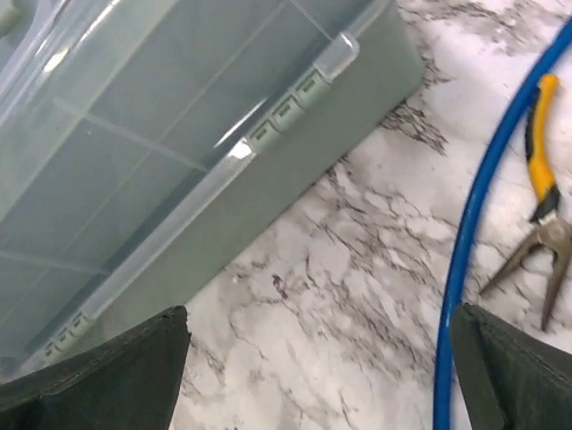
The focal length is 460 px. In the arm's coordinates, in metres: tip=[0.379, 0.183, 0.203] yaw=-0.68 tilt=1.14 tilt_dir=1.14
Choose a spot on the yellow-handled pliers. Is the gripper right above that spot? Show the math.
Yellow-handled pliers: pixel (552, 233)
Going straight down, the gripper lands at: (464, 333)
Gap right in the image ≈ 0.061 m
Gap up in the image ≈ 0.057 m
Image right, in the arm's axes = (cos(yaw), sin(yaw)) = (cos(-0.68), sin(-0.68)) = (0.778, -0.629)
Image up, in the arm's axes = (-sin(yaw), cos(yaw)) = (0.629, 0.778)
Move = gap right × image right + gap up × image up = 0.061 × (0.778, -0.629) + 0.057 × (0.629, 0.778) = (0.083, 0.006) m
Target = tip + move = (0.379, 0.183) + (0.083, 0.006) = (0.462, 0.189) m
Distance to move = √(0.083² + 0.006²) = 0.083 m
Lined up (within 0.02 m)? 0.083 ≥ 0.02, so no
